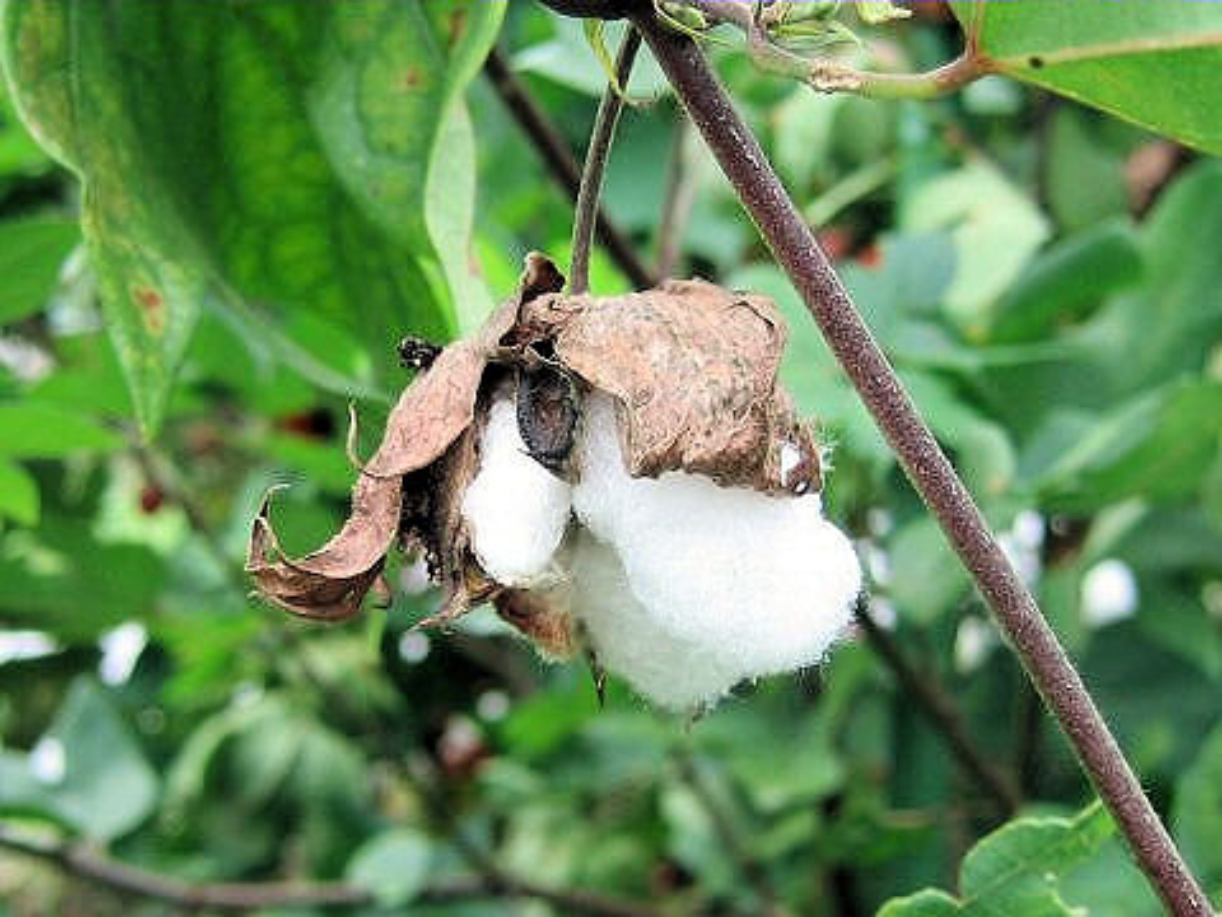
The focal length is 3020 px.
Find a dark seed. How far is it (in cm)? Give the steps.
Location: (548, 416)
Edge pixels: (540, 368), (556, 472)
Size in the image = √((556 - 540)² + (472 - 368)²) = 105 px
Real size ≈ 1.4 cm
Depth = focal length × real size / size in the image = 3020 × 1.4 / 105 = 40.3 cm
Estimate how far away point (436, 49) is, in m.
0.470
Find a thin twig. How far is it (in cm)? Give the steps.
Location: (599, 164)
Edge pixels: (571, 291), (630, 26)
Size in the image = √((630 - 571)² + (291 - 26)²) = 271 px
Real size ≈ 3.6 cm
Depth = focal length × real size / size in the image = 3020 × 3.6 / 271 = 40.1 cm
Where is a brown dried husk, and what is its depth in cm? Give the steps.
Location: (614, 352)
Edge pixels: (248, 566), (782, 327)
Size in the image = √((782 - 248)² + (566 - 327)²) = 585 px
Real size ≈ 7.4 cm
Depth = focal length × real size / size in the image = 3020 × 7.4 / 585 = 38.2 cm
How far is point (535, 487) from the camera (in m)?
0.388
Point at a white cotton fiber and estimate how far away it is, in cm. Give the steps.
Location: (711, 571)
Edge pixels: (579, 485), (828, 648)
Size in the image = √((828 - 579)² + (648 - 485)²) = 298 px
Real size ≈ 3.9 cm
Depth = focal length × real size / size in the image = 3020 × 3.9 / 298 = 39.5 cm
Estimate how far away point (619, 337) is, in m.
0.379
